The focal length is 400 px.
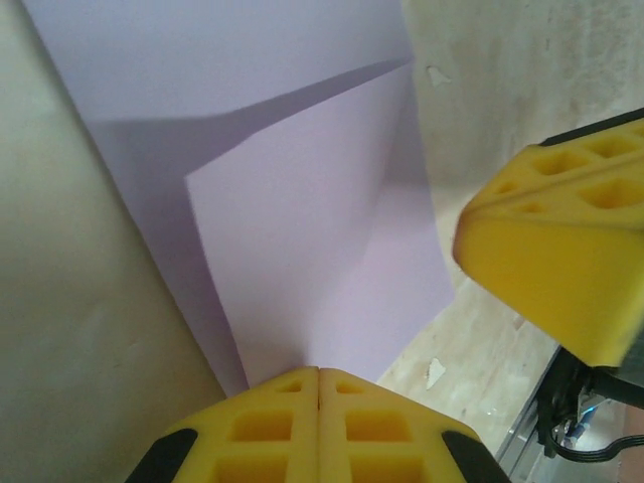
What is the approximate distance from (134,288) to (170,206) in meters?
0.017

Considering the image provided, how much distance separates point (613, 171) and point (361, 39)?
7.0 centimetres

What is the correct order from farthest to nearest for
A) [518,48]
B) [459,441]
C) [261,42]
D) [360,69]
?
1. [518,48]
2. [360,69]
3. [261,42]
4. [459,441]

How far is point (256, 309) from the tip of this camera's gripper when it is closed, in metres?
0.024

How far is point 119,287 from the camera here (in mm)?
73

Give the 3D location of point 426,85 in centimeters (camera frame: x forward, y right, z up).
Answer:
(13.3, 3.7, 5.4)

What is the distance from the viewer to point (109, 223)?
70 mm

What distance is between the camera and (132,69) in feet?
0.229

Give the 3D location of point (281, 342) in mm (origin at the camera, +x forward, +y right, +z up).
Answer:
(100, -9, -25)

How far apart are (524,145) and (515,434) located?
0.186 metres

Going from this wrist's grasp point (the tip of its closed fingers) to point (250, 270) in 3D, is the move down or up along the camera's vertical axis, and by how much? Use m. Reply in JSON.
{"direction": "up", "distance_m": 0.028}

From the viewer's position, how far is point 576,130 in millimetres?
107

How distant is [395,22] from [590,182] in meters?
0.072

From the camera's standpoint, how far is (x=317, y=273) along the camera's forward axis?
4.19 inches

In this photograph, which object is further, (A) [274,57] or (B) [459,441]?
(A) [274,57]

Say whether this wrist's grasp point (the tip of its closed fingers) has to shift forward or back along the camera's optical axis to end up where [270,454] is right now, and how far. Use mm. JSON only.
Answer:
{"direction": "back", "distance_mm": 35}

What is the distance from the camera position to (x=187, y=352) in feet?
0.277

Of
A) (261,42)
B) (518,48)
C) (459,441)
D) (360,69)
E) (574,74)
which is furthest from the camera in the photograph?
(574,74)

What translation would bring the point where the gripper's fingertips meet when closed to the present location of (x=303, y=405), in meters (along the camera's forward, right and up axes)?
(-0.021, -0.003, 0.005)

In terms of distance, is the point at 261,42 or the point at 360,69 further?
the point at 360,69

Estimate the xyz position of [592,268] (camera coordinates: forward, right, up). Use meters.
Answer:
(0.075, 0.053, -0.004)

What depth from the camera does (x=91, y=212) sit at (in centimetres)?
6.8

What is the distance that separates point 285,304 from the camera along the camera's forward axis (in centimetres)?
10.0

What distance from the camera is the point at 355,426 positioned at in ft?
0.238

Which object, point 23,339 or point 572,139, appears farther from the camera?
point 572,139

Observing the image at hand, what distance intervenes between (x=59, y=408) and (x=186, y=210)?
0.042 m
